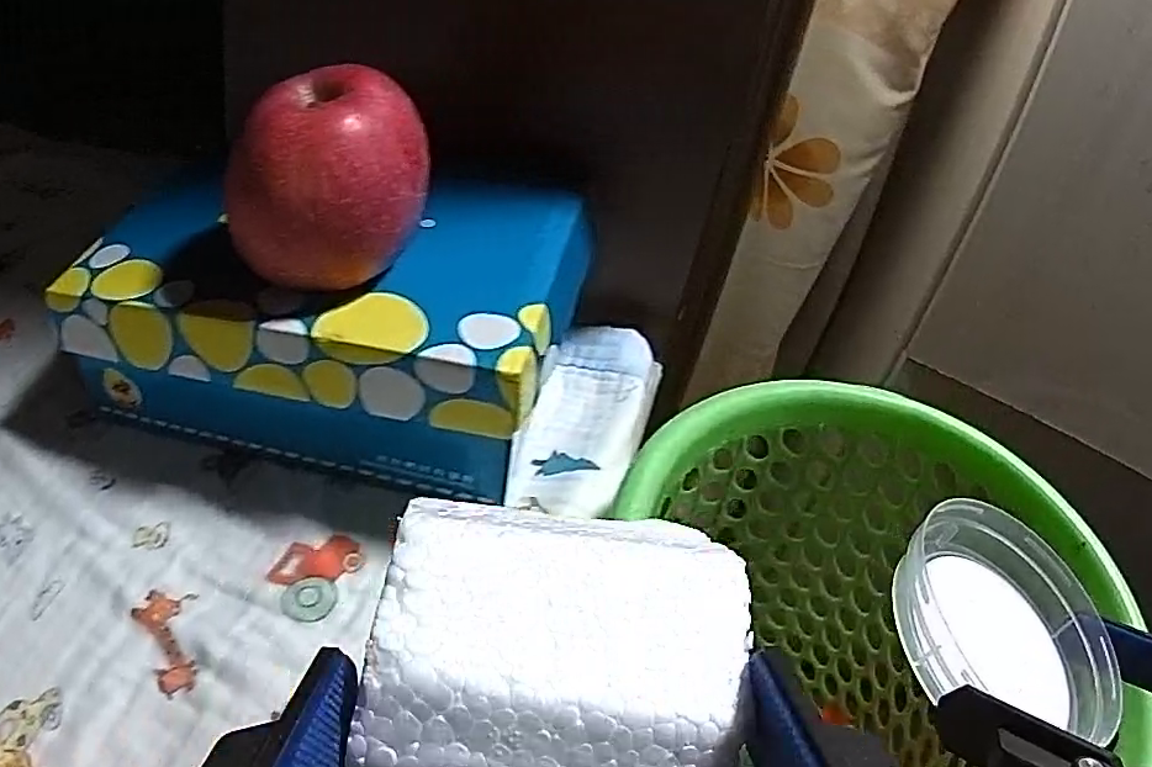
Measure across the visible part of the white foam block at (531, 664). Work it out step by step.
Physical size ≈ 5.8 cm
Edge pixels: (372, 629), (749, 714)
Size in the image = √((749 - 372)² + (714 - 629)²) = 386 px
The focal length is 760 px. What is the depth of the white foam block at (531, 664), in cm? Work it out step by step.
Depth = focal length × physical size / size in the image = 760 × 5.8 / 386 = 11.4 cm
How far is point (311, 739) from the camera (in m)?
0.096
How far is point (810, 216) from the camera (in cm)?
63.9
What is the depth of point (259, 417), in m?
0.313
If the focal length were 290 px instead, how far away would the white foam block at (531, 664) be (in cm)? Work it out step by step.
Depth = focal length × physical size / size in the image = 290 × 5.8 / 386 = 4.4 cm
